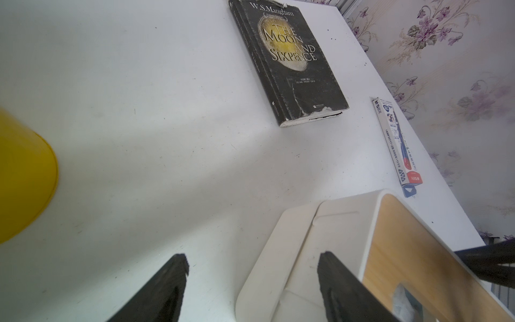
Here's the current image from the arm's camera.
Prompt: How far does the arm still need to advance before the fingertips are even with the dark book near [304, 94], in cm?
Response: 22.9

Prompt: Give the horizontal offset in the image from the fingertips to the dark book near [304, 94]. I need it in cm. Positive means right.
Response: 7.8

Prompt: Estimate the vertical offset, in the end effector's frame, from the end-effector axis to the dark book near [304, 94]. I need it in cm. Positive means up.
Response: 4.5

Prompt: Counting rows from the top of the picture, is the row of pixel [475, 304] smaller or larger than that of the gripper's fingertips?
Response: larger

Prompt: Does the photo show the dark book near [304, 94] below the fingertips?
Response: no

